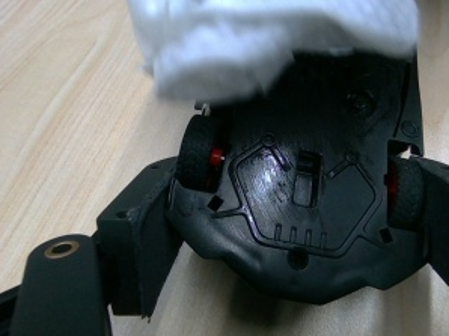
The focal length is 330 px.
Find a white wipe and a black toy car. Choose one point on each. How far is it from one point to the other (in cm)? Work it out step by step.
White wipe: at (264, 26), depth ≈ 6.5 cm
Black toy car: at (302, 201), depth ≈ 7.6 cm
Difference across the image ≈ 3.7 cm
Depth difference = 7.6 - 6.5 = 1.1 cm
Straight-line distance = √(difference across the image² + depth difference²) = √(3.7² + 1.1²) = 3.9 cm
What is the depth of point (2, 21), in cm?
17.8
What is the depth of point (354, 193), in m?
0.078
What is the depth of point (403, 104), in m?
0.090
